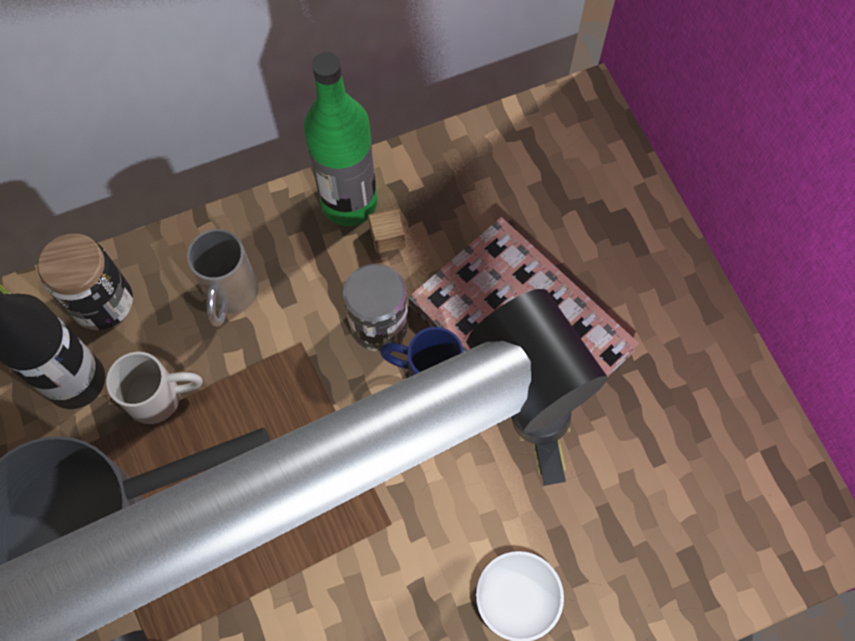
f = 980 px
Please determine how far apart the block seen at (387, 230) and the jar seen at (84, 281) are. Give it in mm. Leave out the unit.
371
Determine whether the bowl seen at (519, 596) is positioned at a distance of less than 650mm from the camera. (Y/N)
N.
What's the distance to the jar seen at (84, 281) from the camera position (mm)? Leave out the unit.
1128
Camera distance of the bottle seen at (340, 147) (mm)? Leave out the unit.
1114
